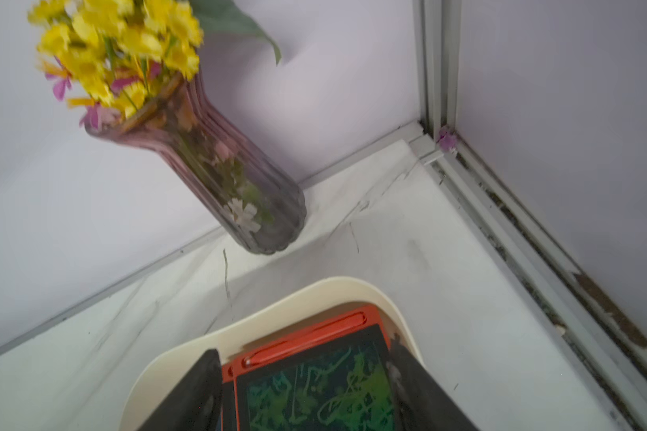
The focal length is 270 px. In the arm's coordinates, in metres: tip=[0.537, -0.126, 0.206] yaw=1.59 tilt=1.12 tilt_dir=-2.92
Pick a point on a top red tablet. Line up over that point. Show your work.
Top red tablet: pixel (317, 397)
Spot straight below the gripper: (376, 390)
Error right in the picture ≈ -0.051 m
Error up in the picture ≈ -0.004 m
Picture right, in the arm's axes = (cos(yaw), sin(yaw)) = (cos(1.59), sin(1.59)) = (-0.019, 1.000)
Picture up, in the arm's axes = (-sin(yaw), cos(yaw)) = (-1.000, -0.019)
Move = error right × picture right + error up × picture up = -0.051 × (-0.019, 1.000) + (-0.004) × (-1.000, -0.019) = (0.005, -0.051) m
Target = tip + move = (0.537, -0.126) + (0.005, -0.051) = (0.542, -0.177) m
Distance to move = √(0.005² + (-0.051)²) = 0.051 m
Already lined up (within 0.02 m)? 0.051 ≥ 0.02, so no
